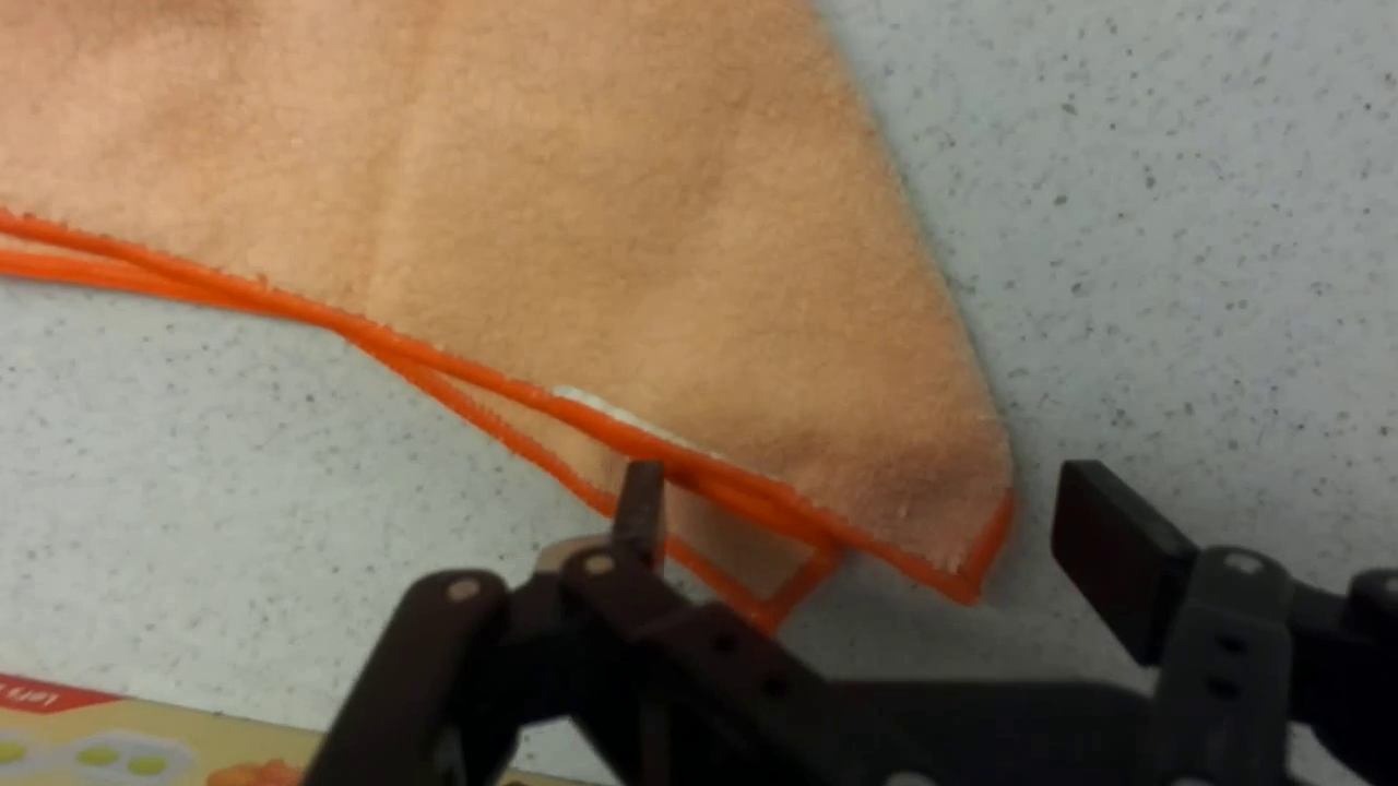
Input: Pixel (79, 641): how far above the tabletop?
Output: around 0.0 centimetres
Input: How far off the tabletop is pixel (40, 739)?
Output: around 2.0 centimetres
